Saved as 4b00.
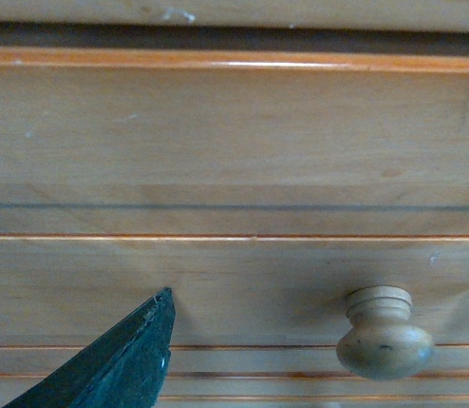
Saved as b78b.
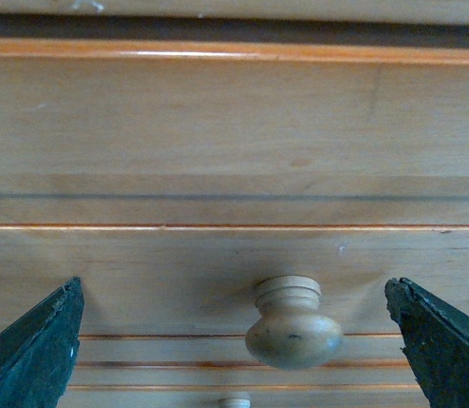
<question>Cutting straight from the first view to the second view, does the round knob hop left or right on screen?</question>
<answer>left</answer>
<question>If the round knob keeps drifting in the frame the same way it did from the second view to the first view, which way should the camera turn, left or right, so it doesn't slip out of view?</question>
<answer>right</answer>
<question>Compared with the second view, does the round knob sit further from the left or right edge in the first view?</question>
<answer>left</answer>
